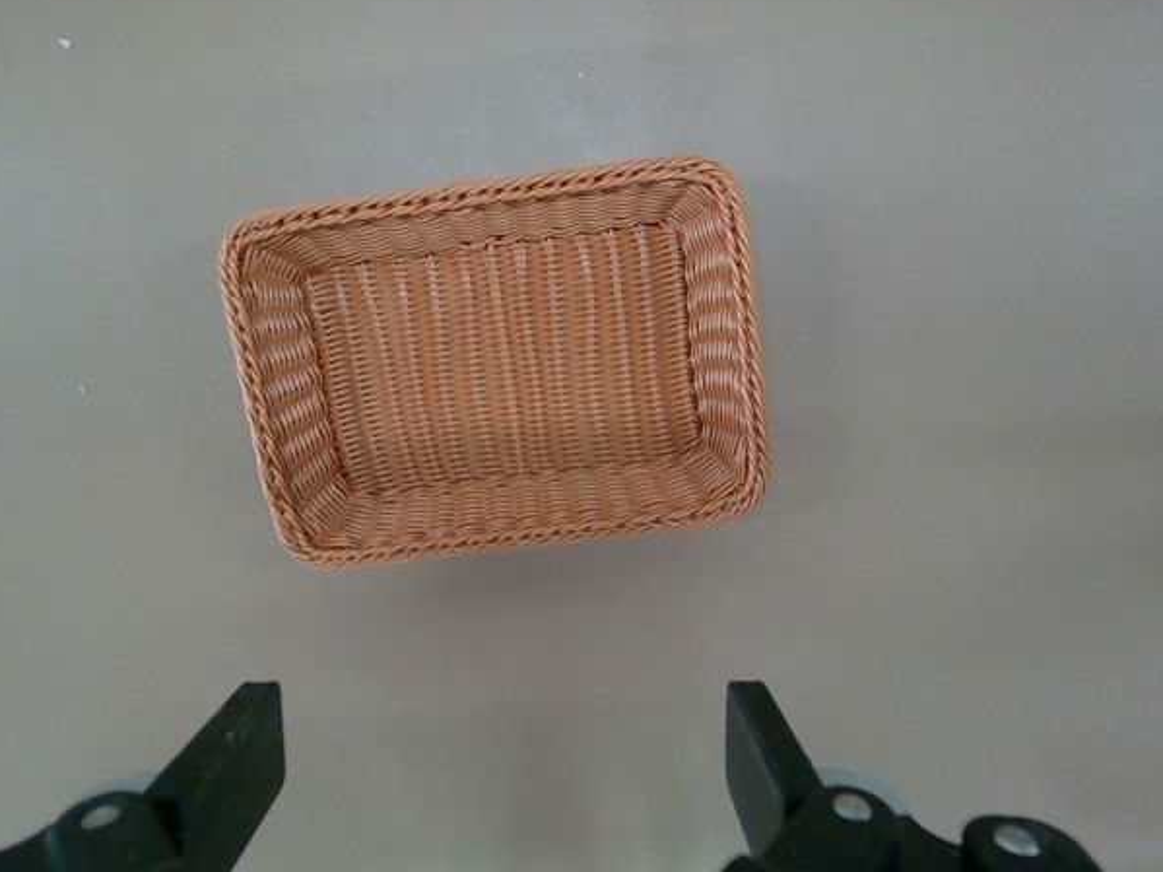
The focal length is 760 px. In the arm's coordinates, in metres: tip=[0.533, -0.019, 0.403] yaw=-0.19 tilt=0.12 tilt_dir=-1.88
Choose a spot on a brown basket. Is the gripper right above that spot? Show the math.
Brown basket: at (505, 362)
Spot straight below the gripper: (547, 384)
Error right in the picture ≈ -0.031 m
Error up in the picture ≈ 0.017 m
Picture right, in the arm's axes = (cos(yaw), sin(yaw)) = (cos(-0.19), sin(-0.19)) = (0.982, -0.189)
Picture up, in the arm's axes = (-sin(yaw), cos(yaw)) = (0.189, 0.982)
Move = error right · picture right + error up · picture up = -0.031 · (0.982, -0.189) + 0.017 · (0.189, 0.982) = (-0.027, 0.023) m
Target = tip + move = (0.533, -0.019) + (-0.027, 0.023) = (0.506, 0.004) m
Distance to move = √((-0.027)² + 0.023²) = 0.035 m
Lined up (within 0.02 m)? 0.035 ≥ 0.02, so no
